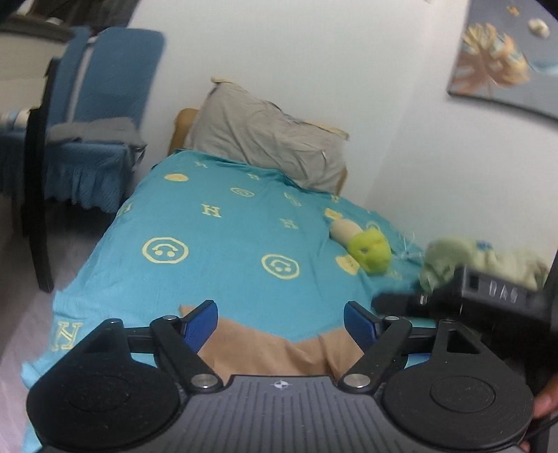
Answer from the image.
[INFO] the surface at 103,64 observed depth: 750 millimetres
[INFO] the surface at 163,246 observed depth: 383 millimetres
[INFO] the wall at 384,86 observed depth: 1153 millimetres
[INFO] the chair at 104,104 observed depth: 846 millimetres
[INFO] the surface at 149,165 observed depth: 1087 millimetres
[INFO] the surface at 98,135 observed depth: 700 millimetres
